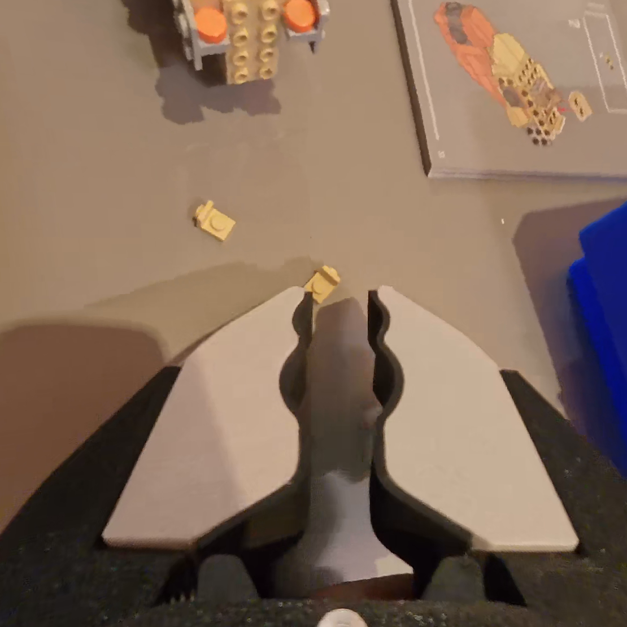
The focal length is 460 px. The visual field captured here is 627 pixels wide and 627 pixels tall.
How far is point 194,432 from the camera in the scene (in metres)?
0.081

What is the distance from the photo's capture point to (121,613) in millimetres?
56

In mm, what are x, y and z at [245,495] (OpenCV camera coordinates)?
(-10, 28, 69)

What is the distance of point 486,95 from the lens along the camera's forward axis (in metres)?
0.194

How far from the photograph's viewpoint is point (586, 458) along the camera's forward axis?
7.3 centimetres

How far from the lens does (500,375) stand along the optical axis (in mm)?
91

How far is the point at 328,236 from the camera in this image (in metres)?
0.163

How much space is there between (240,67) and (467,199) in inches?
3.87

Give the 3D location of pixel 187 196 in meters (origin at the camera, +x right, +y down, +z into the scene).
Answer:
(-0.041, -0.038, 0.153)

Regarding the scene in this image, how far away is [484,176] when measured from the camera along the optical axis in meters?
0.186

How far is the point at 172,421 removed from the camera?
0.271ft

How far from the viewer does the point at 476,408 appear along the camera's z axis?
0.274 feet

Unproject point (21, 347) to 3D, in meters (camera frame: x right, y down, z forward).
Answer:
(-0.080, 0.010, 0.131)

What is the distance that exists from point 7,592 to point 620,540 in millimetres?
82
